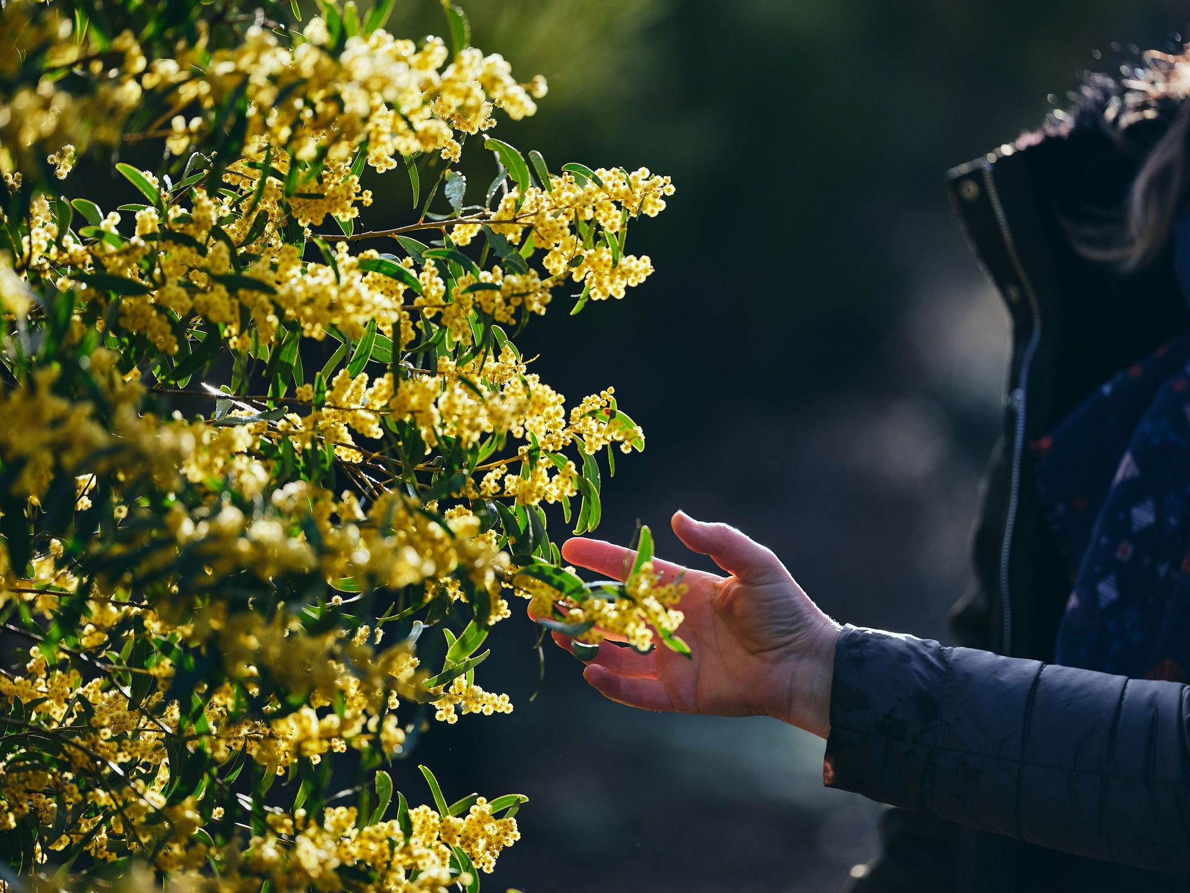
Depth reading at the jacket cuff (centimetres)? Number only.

94.3

